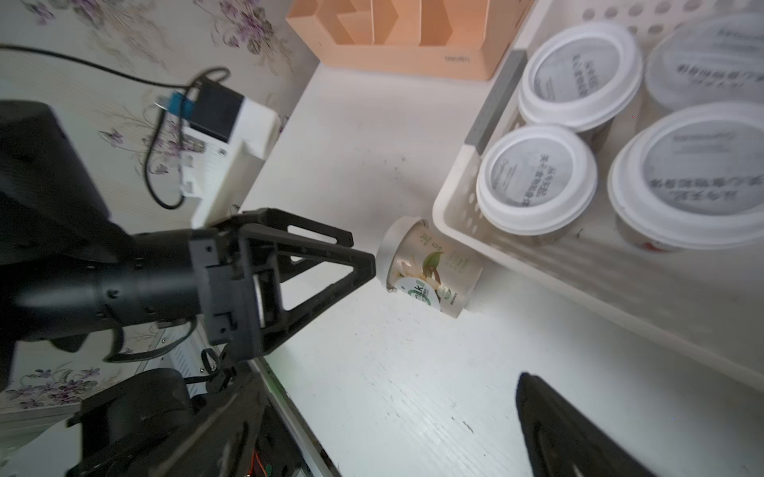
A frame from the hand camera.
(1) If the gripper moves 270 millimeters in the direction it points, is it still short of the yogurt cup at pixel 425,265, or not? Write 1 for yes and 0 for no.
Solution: 0
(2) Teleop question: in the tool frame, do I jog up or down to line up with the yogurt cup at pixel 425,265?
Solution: down
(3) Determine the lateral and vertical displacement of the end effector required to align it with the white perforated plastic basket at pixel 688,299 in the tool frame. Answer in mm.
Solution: right: 202 millimeters / down: 26 millimeters
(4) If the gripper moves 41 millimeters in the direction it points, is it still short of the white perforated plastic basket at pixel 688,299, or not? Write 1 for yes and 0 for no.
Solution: 1
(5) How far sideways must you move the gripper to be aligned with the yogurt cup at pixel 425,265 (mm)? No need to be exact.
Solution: right: 31 millimeters
